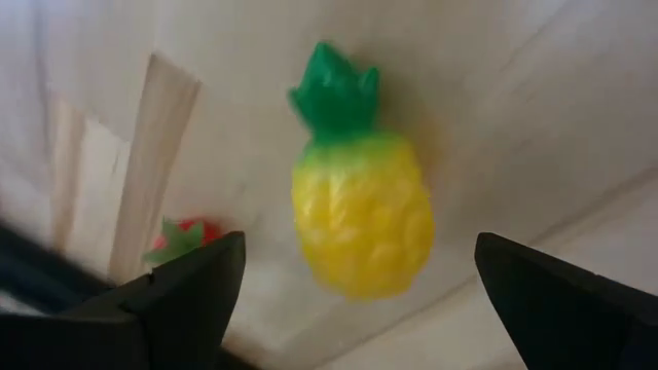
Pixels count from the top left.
Along whichever side is longest, how long is the toy pineapple?
Answer:
Around 8.1 centimetres
i wonder if the toy pineapple is wider than 6.8 centimetres
Answer:
No
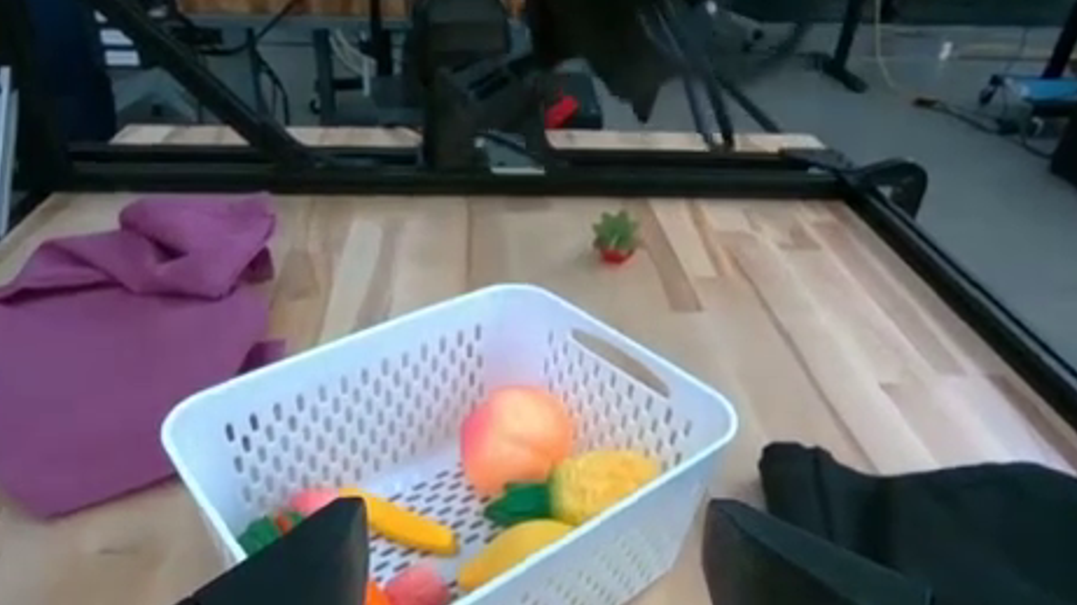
i wonder if the produce is wider than 4 centimetres
Answer:
Yes
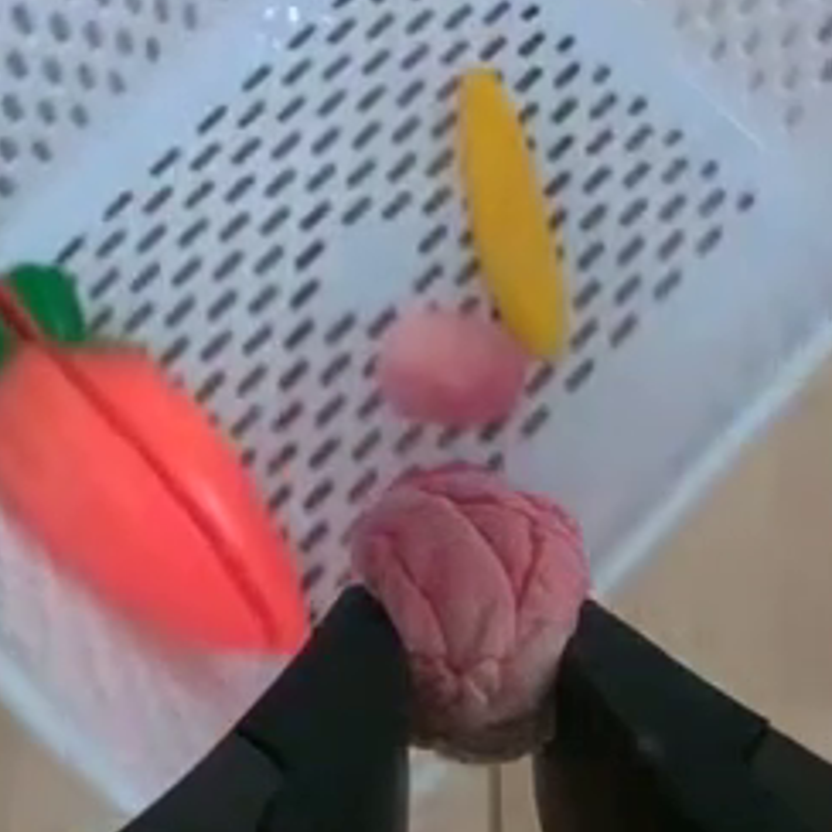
i wonder if the small red berry is wider than 7 centimetres
Answer:
No
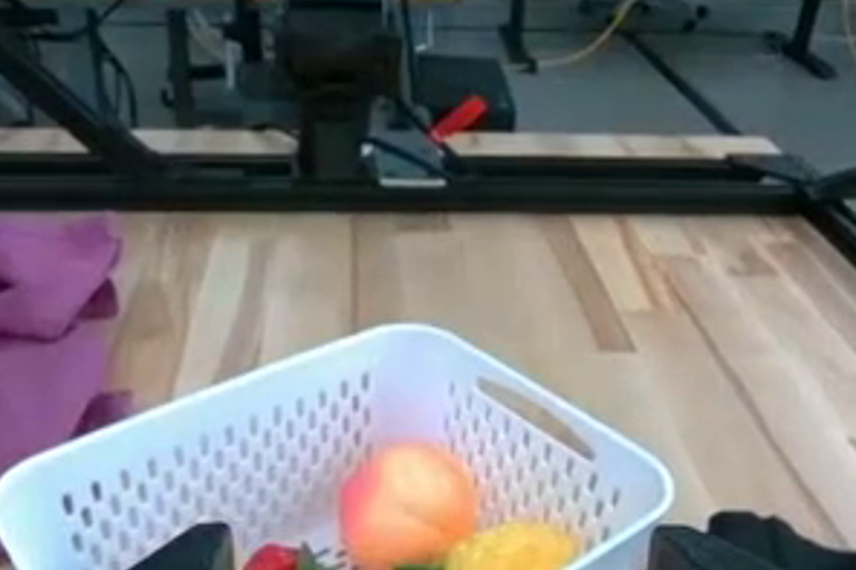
i wonder if the peach-orange ball is wider than 12 centimetres
Answer:
No
